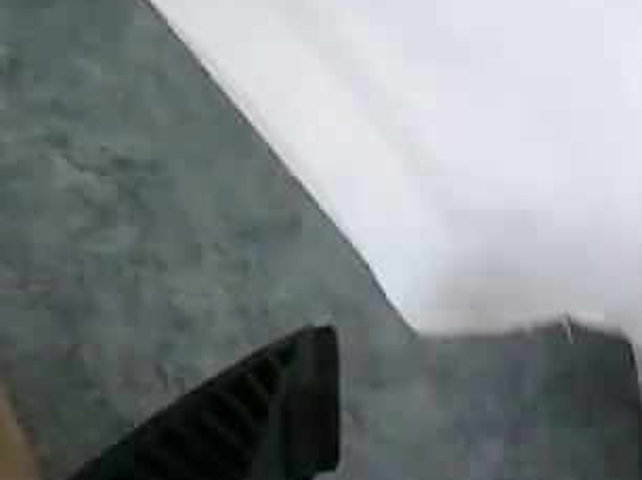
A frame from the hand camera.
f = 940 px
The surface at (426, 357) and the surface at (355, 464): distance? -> About 3.4 cm, straight-line.
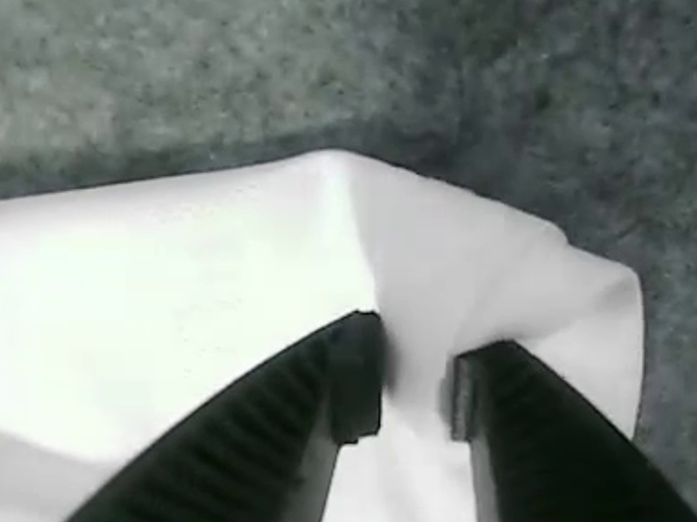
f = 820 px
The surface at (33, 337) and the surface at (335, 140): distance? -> About 6.6 cm, straight-line.
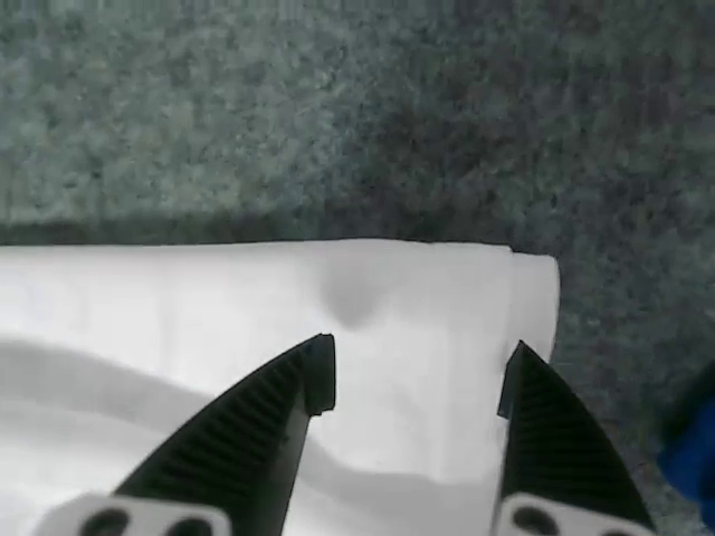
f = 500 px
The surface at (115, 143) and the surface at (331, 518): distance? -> About 13.8 cm, straight-line.
